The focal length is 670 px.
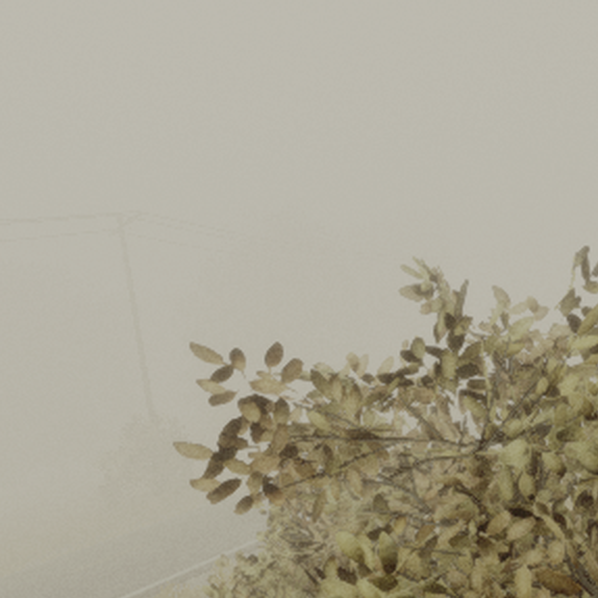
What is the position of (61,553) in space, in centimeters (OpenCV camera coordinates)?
(-660, 741, 2192)

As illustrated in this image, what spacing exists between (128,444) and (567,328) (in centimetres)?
2675

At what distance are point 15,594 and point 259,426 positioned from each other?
14.6 metres

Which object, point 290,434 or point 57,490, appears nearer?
point 290,434

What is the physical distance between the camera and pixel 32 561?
71.2ft

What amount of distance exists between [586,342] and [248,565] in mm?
3908

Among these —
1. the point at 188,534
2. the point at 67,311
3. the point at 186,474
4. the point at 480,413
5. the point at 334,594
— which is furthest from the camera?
the point at 67,311

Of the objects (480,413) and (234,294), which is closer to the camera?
(480,413)

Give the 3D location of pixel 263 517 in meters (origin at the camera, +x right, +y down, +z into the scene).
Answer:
(-0.70, 5.51, 17.70)

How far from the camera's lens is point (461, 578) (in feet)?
9.43

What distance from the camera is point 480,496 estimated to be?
3091 millimetres

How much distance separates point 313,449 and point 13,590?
15.0 metres

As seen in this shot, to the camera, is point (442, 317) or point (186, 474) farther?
point (186, 474)

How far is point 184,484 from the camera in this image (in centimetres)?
2810

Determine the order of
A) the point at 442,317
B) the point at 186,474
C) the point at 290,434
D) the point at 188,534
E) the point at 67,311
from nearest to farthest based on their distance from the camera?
the point at 442,317 → the point at 290,434 → the point at 188,534 → the point at 186,474 → the point at 67,311
